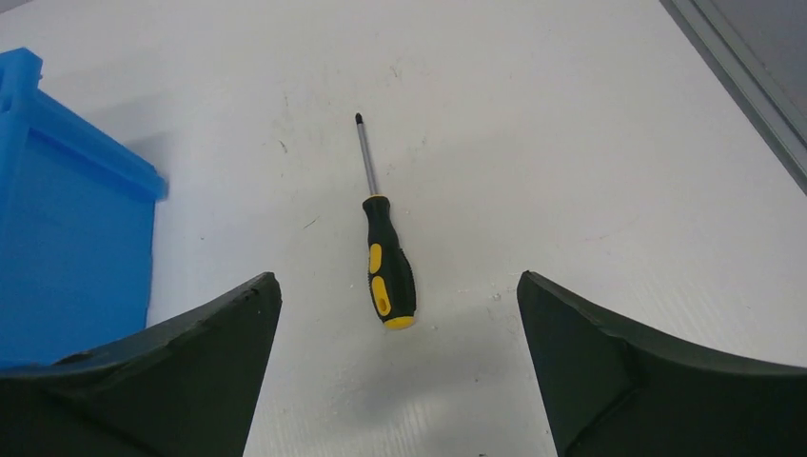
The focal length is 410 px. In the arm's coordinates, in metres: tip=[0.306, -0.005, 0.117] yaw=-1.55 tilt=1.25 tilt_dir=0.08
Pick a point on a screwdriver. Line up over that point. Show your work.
Screwdriver: pixel (390, 278)
Going straight down, the gripper lands at: (436, 323)
Gap right in the picture: about -0.024 m
Gap up in the picture: about 0.022 m
Picture right, in the arm's axes = (cos(yaw), sin(yaw)) = (cos(-1.55), sin(-1.55)) = (0.021, -1.000)
Picture up, in the arm's axes = (-sin(yaw), cos(yaw)) = (1.000, 0.021)
Move = gap right * picture right + gap up * picture up = -0.024 * (0.021, -1.000) + 0.022 * (1.000, 0.021) = (0.021, 0.024) m
New position = tip + move = (0.306, -0.005) + (0.021, 0.024) = (0.327, 0.019) m
Length of the move = sqrt(0.021^2 + 0.024^2) = 0.032 m
Lined up before the move (within 0.02 m)? 0.032 >= 0.02, so no
